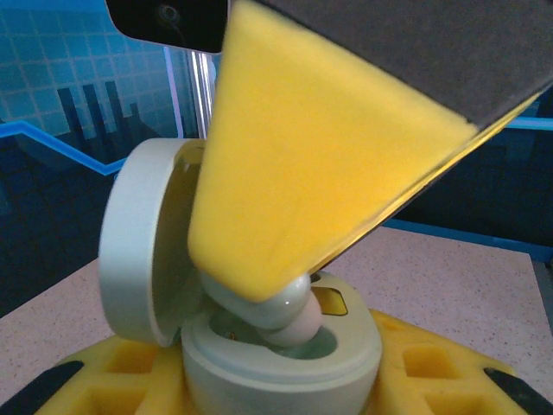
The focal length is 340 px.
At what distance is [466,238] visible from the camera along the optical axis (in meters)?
0.64

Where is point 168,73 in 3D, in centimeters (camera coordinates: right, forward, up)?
(-22.4, 69.6, 27.7)

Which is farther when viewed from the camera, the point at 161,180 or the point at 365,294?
the point at 365,294

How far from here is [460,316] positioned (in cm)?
45.1

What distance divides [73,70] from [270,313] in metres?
0.62

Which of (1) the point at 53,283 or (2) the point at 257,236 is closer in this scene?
(2) the point at 257,236

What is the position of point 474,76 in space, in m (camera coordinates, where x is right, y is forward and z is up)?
(0.023, 0.039, 0.015)

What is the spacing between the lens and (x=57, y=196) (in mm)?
539

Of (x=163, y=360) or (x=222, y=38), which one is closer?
(x=163, y=360)

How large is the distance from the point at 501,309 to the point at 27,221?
2.297 ft

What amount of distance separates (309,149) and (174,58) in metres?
0.76

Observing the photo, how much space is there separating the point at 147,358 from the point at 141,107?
2.200ft

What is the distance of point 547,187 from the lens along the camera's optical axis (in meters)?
0.56

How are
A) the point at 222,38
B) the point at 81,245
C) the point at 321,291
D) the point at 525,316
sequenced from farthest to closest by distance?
the point at 81,245 > the point at 525,316 > the point at 222,38 > the point at 321,291

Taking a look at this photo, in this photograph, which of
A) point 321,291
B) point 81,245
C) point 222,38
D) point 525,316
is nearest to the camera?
point 321,291

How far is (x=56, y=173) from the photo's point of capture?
53.2cm

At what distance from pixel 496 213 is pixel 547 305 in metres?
0.19

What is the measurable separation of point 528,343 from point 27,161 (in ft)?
2.37

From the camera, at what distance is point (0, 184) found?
18.40 inches

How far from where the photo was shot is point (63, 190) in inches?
21.51

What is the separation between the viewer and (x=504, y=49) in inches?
1.54

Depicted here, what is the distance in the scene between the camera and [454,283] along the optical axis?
0.51 m

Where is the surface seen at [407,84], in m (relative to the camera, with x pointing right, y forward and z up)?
(0.015, 0.038, 0.014)
